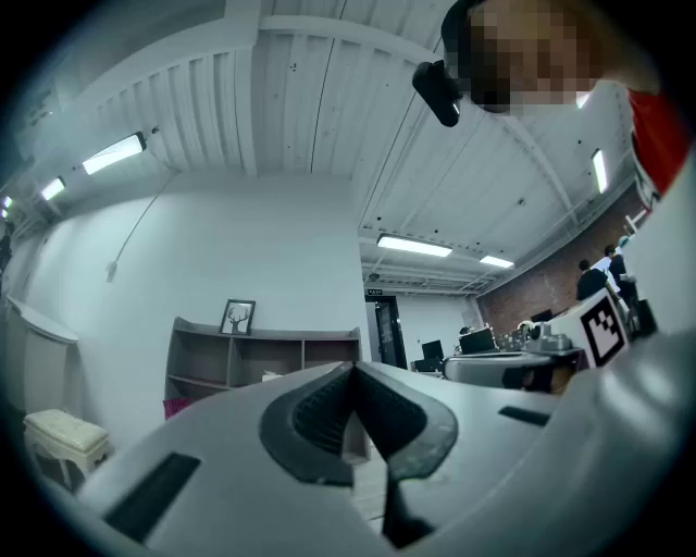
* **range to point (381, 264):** 9.6ft
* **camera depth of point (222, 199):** 3.5ft
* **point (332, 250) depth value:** 3.5ft
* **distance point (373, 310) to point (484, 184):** 10.4ft
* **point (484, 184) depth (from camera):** 5.1ft
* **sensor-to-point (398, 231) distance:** 7.6ft
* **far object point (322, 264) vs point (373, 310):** point (373, 310)
